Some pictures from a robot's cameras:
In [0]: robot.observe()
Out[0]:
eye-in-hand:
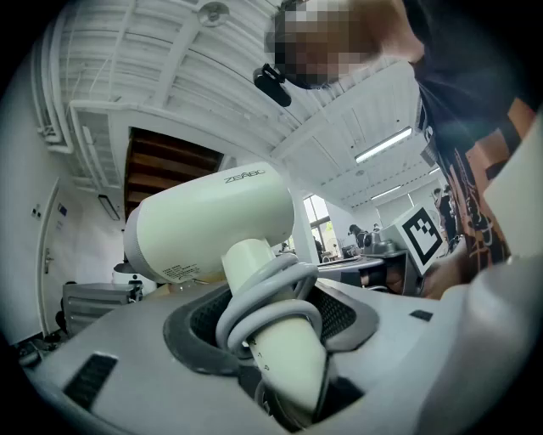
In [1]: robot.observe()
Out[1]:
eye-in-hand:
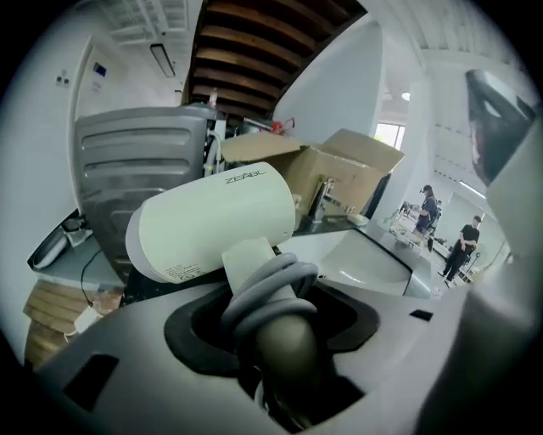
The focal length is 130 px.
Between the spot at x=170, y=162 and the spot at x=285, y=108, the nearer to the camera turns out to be the spot at x=170, y=162.
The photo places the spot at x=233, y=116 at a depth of 1.70 m.
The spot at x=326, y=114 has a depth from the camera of 0.99 m.
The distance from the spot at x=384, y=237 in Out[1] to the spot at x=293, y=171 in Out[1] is 0.53 m.
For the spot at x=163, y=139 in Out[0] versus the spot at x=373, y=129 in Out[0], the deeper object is the spot at x=373, y=129 in Out[0].
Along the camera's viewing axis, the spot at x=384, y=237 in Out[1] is 0.49 m out.
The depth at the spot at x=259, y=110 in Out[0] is 1.26 m.
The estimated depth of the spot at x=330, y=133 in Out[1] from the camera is 0.99 m.
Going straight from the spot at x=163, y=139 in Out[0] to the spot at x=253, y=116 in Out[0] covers 1.16 m.
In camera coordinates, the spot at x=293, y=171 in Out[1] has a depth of 0.45 m.
